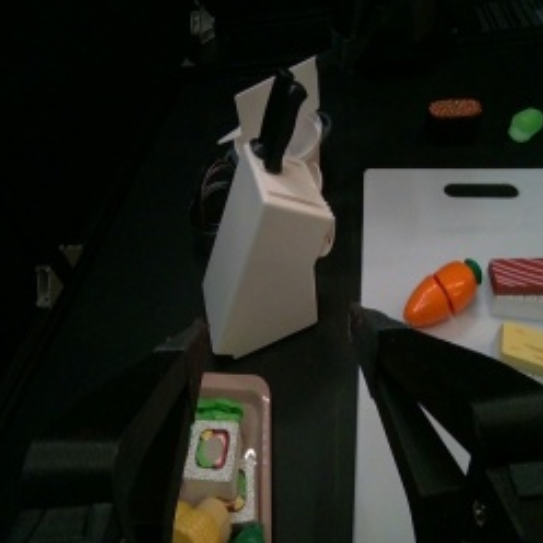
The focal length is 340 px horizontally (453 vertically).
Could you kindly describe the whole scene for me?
A pale block holding black-handled knives stands on a dark surface, between the two dark fingers of a gripper. To the right is a white cutting board with toy food on it, including an orange carrot, and two more small toy food items lie beyond it. At the bottom, a pinkish-beige tray holds more toy food, including what looks like a sushi roll.
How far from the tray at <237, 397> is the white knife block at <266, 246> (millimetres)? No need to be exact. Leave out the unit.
114
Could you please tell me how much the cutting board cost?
I'm sorry, but the photo doesn't show what the cutting board cost.
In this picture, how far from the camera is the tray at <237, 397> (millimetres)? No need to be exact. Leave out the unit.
327
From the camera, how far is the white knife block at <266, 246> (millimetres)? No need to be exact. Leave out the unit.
298
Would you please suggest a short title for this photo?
Toy Kitchen Items on a Dark Table
